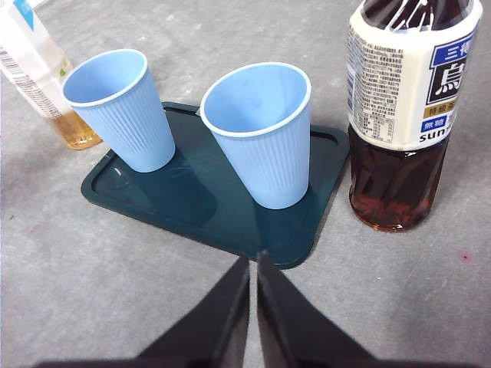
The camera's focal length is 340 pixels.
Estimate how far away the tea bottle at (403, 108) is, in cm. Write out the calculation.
True size ≈ 6.0 cm
Edge pixels: (348, 94), (452, 121)
Size in the image = √((452 − 348)² + (121 − 94)²) = 107 px
Depth = focal length × true size ÷ size in the image = 340 × 6.0 ÷ 107 = 19.1 cm
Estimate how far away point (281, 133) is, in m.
0.234
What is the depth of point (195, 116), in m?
0.426
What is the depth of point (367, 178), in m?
0.249
